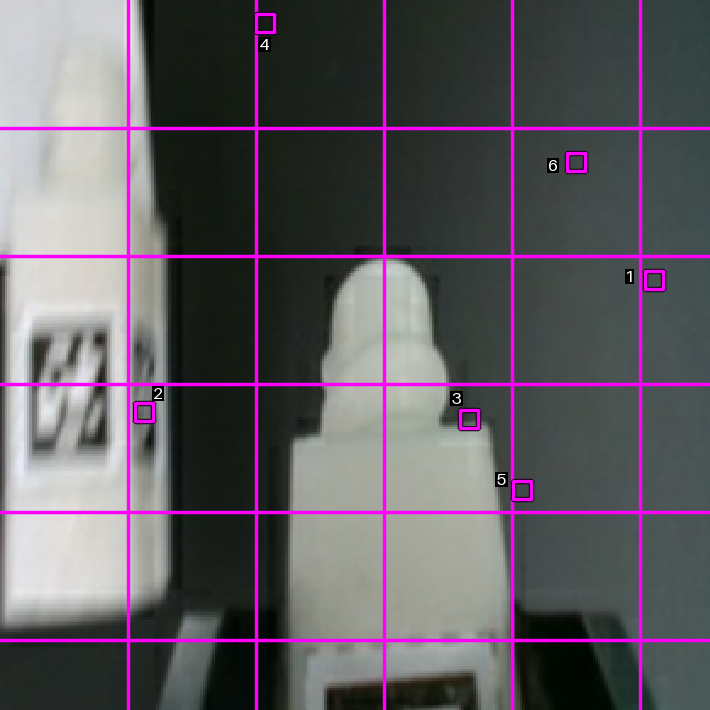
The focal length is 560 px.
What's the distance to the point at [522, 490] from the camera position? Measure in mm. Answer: 170
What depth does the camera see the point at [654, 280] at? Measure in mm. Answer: 180
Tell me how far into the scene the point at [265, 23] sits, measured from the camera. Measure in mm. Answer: 182
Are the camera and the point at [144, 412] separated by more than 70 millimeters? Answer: Yep.
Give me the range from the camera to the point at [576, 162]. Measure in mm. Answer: 182
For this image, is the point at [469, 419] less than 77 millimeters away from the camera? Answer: Nope.
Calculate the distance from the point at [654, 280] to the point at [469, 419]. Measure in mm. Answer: 66
